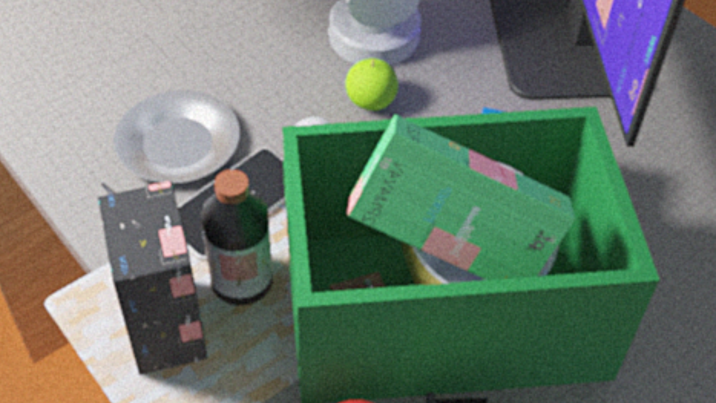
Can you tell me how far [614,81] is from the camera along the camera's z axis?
1.086m

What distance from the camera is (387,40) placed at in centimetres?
122.6

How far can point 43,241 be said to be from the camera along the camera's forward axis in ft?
5.893

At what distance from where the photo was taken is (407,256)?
1.017m

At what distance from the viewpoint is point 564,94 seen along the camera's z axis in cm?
121.2

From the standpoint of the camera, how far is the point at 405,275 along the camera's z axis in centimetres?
105.2

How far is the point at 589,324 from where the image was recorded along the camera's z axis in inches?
35.37

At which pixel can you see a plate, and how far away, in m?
[177, 137], 1.162 m

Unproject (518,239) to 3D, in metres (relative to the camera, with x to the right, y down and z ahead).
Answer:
(0.136, 0.032, 0.872)

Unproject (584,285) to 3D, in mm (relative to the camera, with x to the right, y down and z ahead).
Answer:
(186, 69, 849)

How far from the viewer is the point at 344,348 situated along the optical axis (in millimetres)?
887

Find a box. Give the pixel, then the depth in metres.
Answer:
(459, 204), 0.860 metres
